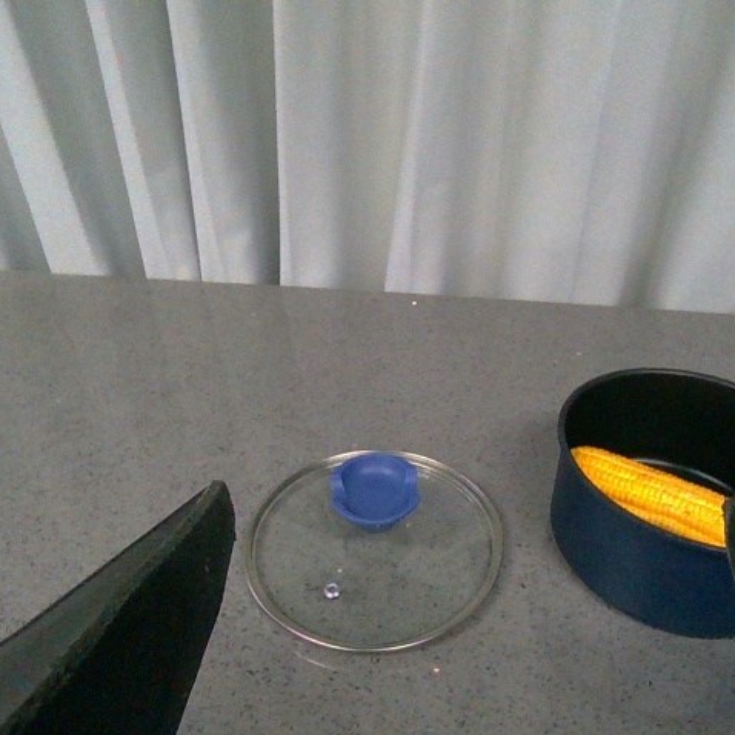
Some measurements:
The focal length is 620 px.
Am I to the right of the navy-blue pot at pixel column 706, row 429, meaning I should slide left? no
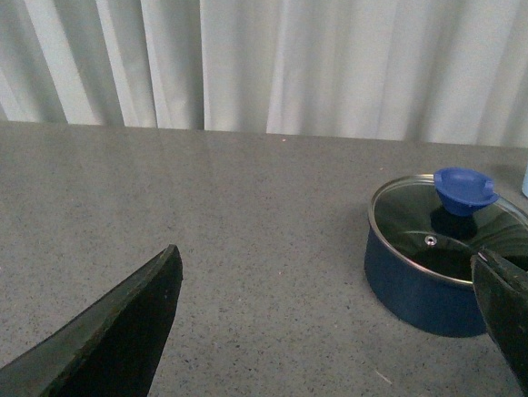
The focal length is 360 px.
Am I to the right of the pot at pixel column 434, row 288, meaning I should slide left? no
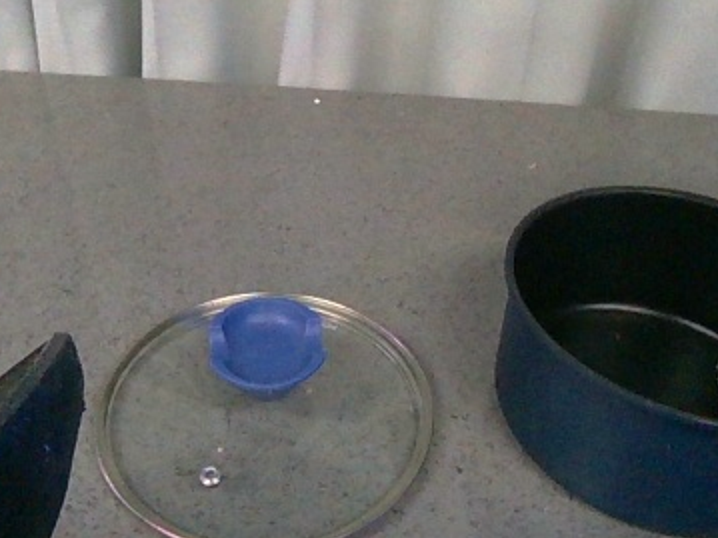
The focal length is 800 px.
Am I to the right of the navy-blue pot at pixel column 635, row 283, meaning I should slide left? no
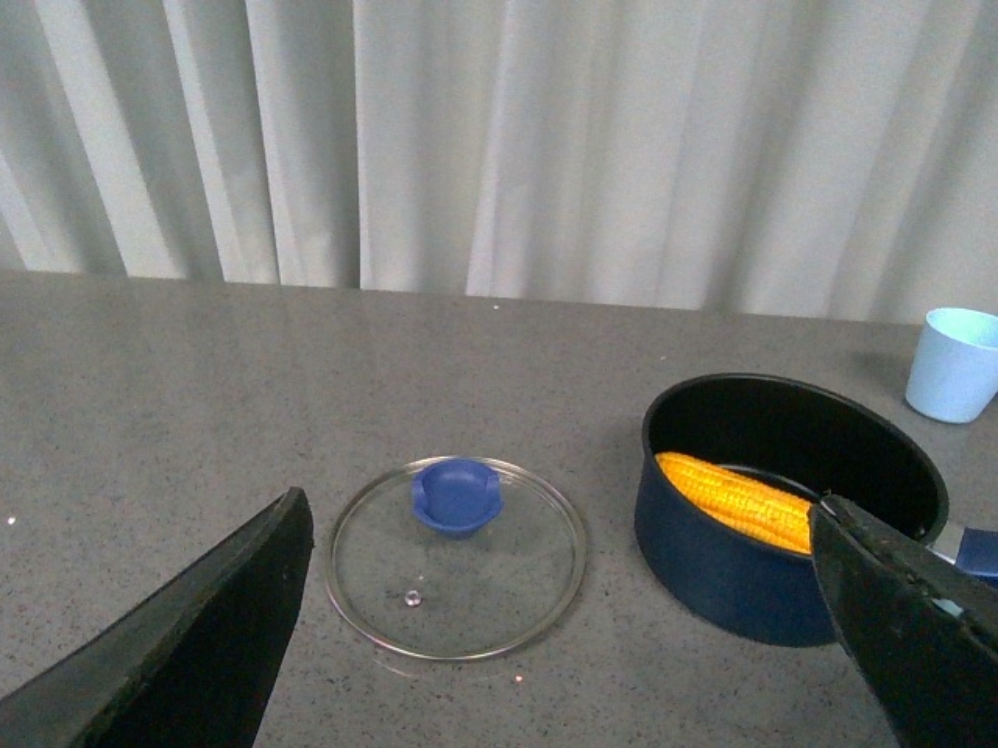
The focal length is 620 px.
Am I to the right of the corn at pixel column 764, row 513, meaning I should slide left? no
